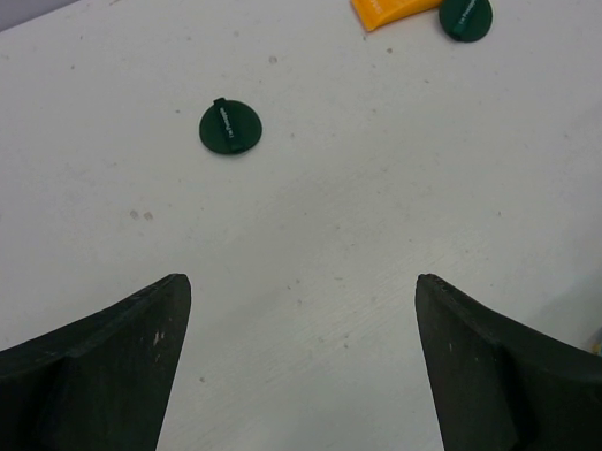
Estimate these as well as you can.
Q1. how far to the dark green compact at column 229, row 124 from the fingertips
A1. About 25.3cm from the dark green compact at column 229, row 124.

